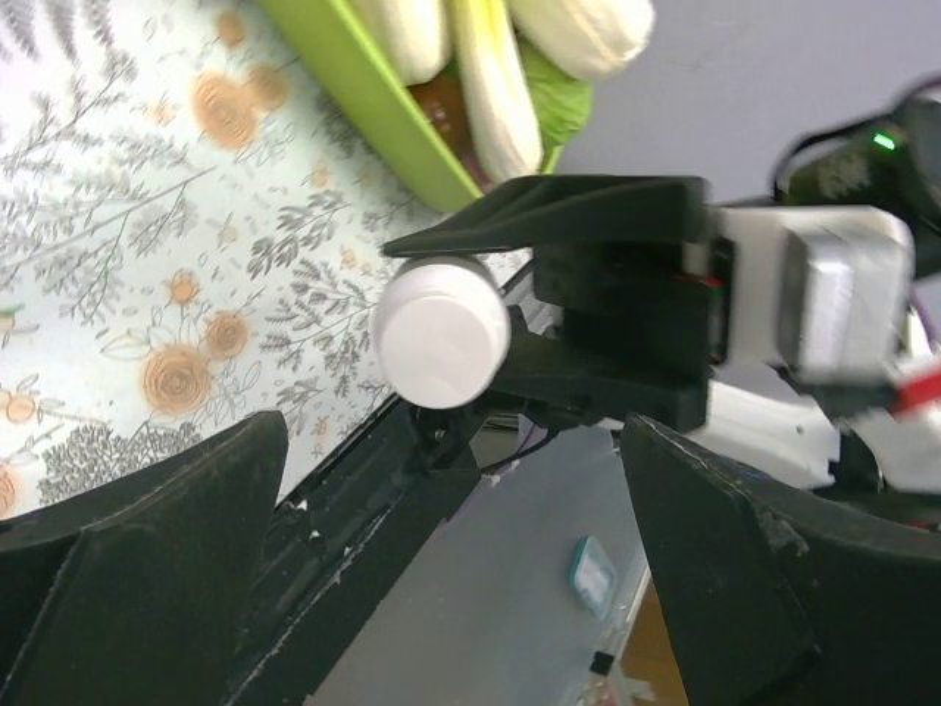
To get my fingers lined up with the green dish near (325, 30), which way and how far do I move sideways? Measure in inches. 3.3 left
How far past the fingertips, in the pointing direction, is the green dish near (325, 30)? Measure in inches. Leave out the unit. 12.0
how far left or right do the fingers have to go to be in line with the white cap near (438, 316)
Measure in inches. 0.2 left
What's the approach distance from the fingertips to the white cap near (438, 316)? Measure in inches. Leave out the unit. 1.9
